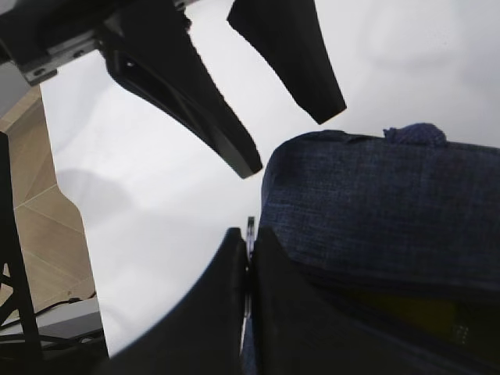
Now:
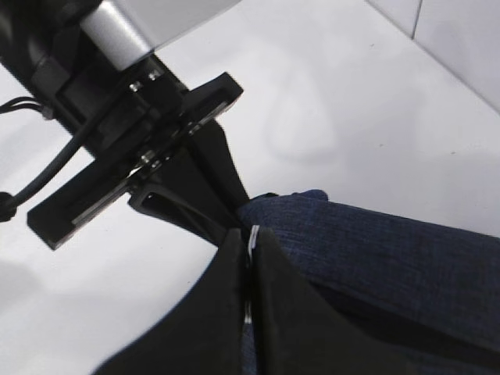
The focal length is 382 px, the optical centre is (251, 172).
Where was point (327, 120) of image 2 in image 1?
[456, 41]
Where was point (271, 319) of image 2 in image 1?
on the gripper
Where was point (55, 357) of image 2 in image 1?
[146, 270]
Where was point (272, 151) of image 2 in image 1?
[381, 78]
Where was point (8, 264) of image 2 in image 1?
[105, 180]
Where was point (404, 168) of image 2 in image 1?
out of view
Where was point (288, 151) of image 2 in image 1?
[401, 78]
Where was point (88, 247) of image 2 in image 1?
[178, 169]
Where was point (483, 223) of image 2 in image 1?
out of view
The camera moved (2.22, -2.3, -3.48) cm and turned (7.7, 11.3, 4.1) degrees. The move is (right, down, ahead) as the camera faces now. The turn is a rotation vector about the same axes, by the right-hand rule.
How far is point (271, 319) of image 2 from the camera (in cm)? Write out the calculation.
Match in image 1: it moves with the camera, so can't triangulate
Depth: about 7.2 cm
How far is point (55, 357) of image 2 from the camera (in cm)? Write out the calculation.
Match in image 1: (146, 270)
Lens distortion: small
Corrected for the turn = (146, 270) rotated by (-7.7, -11.3, -4.1) degrees = (62, 349)
Parallax in y = 349 - 357 = -8 px, too small to triangulate
Depth: about 40.2 cm
